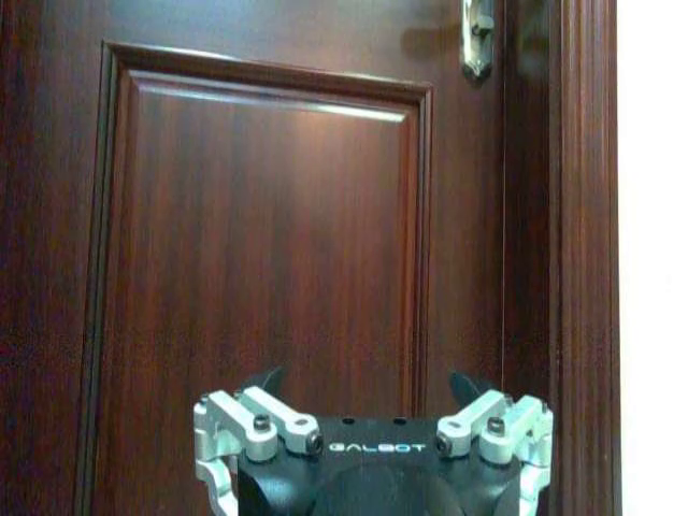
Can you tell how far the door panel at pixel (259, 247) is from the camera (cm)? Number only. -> 48.2
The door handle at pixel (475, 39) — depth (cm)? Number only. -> 52.9
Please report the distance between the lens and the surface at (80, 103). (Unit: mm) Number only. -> 450
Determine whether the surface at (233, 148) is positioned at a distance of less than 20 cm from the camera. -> No.
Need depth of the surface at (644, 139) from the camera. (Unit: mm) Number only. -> 462
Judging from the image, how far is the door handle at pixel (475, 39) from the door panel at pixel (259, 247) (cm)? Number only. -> 39.8
